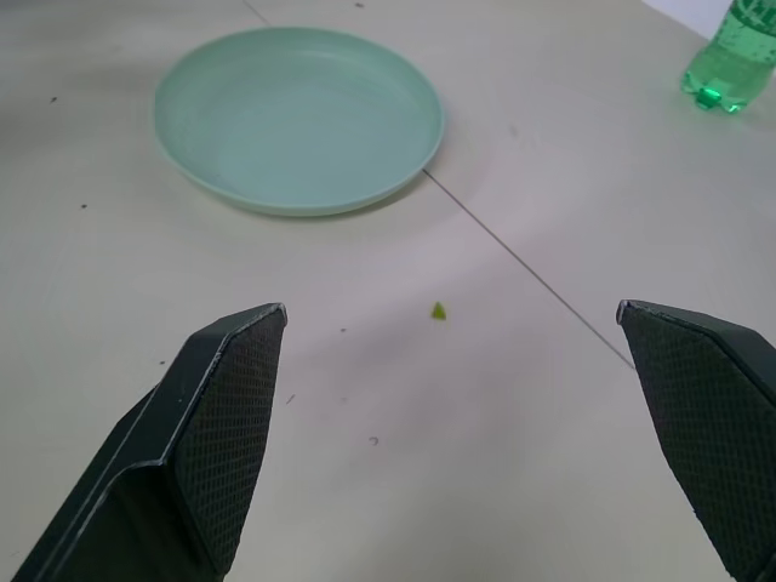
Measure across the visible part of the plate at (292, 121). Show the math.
Physical size: about 20.3 cm
Edge pixels: (154, 121), (443, 121)
Size in pixels = 443 - 154 = 289 px
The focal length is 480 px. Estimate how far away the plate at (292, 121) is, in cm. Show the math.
Distance = focal length * physical size / size in pixels = 480 * 20.3 / 289 = 33.7 cm
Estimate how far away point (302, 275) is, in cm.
28.0
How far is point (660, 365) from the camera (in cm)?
8.8
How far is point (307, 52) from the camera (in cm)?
40.0
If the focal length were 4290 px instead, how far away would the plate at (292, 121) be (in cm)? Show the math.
Distance = focal length * physical size / size in pixels = 4290 * 20.3 / 289 = 301.3 cm
